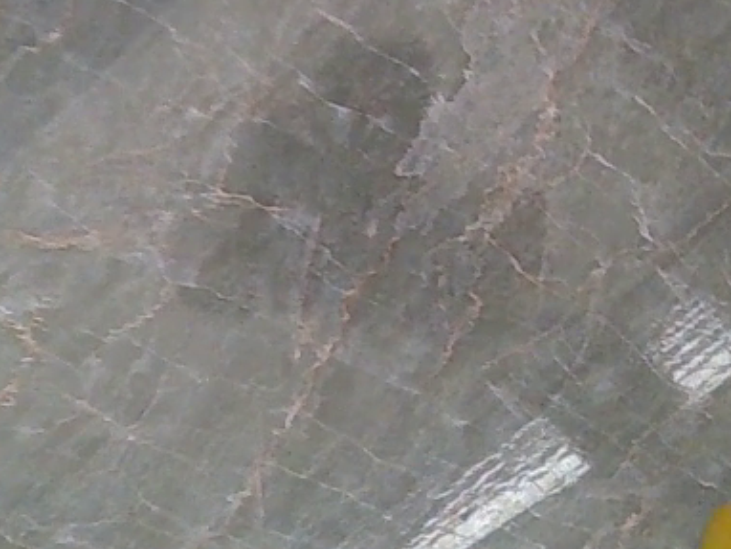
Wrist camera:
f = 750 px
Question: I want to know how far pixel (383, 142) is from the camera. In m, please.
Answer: 0.170 m.

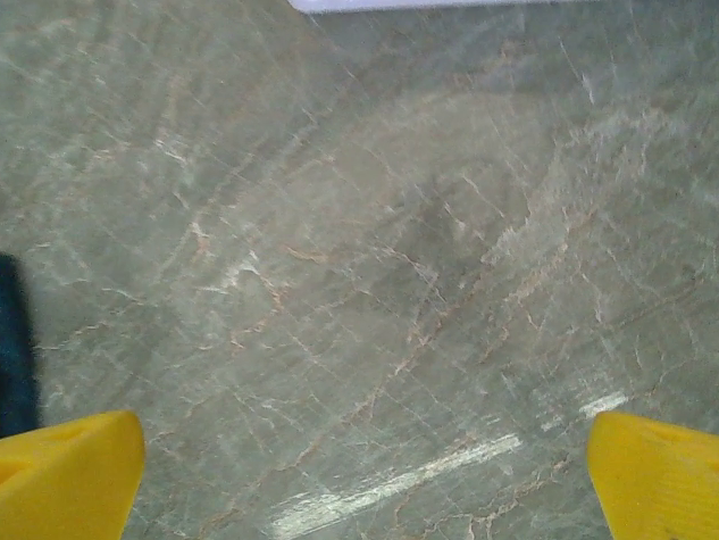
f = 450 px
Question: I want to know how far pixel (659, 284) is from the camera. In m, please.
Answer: 0.193 m.

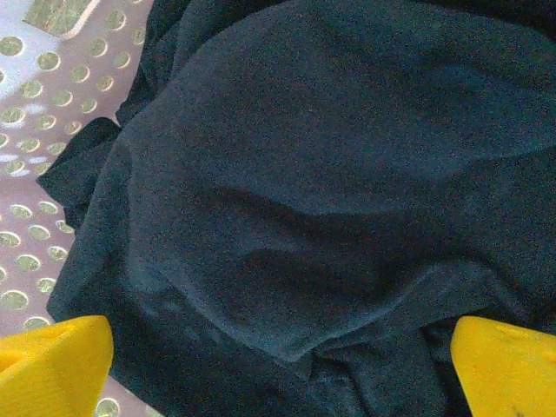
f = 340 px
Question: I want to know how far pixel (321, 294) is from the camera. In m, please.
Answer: 0.117 m.

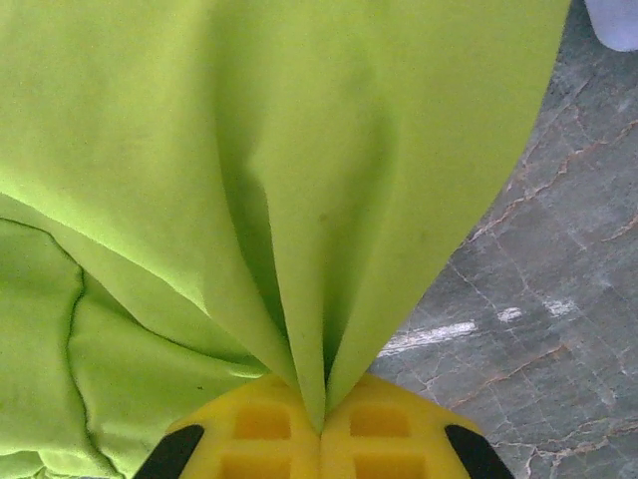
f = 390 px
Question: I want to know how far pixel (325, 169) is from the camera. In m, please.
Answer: 0.107 m.

